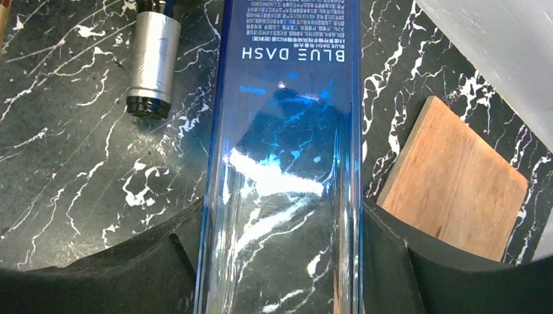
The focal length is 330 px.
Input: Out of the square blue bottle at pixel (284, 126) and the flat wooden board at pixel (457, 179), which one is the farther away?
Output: It would be the flat wooden board.
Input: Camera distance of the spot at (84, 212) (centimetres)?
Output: It's roughly 28.5 centimetres from the lens.
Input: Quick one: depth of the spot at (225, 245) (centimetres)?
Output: That's 11.7 centimetres.
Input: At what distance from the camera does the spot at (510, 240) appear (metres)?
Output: 0.470 metres, roughly.
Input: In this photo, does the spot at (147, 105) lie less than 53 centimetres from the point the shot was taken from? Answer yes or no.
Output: yes
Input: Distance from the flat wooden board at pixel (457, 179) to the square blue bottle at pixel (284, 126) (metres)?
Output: Best guess: 0.378 metres.
